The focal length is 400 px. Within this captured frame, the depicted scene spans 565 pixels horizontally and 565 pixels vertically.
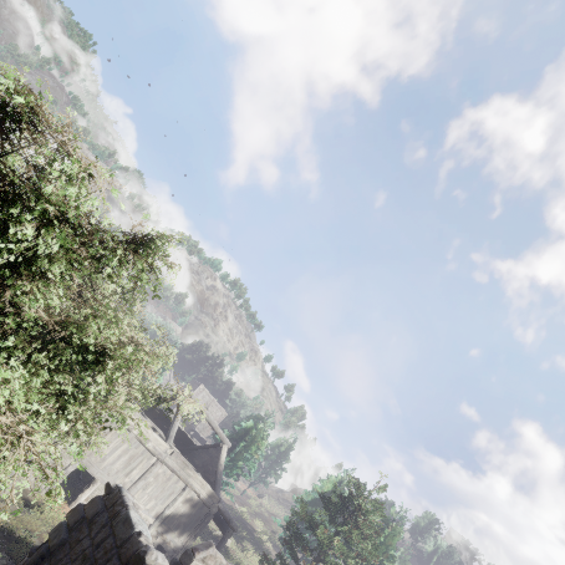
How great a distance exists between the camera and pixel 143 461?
21005 millimetres

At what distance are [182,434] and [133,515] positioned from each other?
23881mm

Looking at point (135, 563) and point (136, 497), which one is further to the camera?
point (136, 497)

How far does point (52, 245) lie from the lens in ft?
16.6

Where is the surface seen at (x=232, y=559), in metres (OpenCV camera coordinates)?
(-4.01, 22.49, 30.46)

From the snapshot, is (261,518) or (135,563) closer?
(135,563)

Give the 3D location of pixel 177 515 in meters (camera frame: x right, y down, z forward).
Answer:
(-5.83, 13.20, 21.64)

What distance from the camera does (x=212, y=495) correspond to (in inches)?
893

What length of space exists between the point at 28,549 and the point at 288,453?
52268 millimetres

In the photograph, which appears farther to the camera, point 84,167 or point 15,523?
point 15,523

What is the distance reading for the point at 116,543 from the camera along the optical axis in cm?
688

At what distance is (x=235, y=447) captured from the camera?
1368 inches

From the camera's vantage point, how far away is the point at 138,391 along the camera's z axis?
12368 millimetres

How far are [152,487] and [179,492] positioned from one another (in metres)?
1.61

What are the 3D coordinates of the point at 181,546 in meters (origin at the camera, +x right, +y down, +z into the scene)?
(-5.65, 15.00, 21.54)

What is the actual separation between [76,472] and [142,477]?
17.8 ft

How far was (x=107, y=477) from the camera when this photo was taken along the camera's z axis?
65.6ft

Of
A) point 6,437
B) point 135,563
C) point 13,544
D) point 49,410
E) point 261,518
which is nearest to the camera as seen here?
point 6,437

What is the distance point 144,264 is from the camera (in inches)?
226

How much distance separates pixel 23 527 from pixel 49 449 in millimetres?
14642

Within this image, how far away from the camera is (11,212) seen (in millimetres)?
4867

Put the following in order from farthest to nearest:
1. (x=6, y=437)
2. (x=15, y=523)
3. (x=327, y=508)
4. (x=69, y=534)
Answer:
(x=327, y=508)
(x=15, y=523)
(x=69, y=534)
(x=6, y=437)

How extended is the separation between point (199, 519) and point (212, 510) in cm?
80
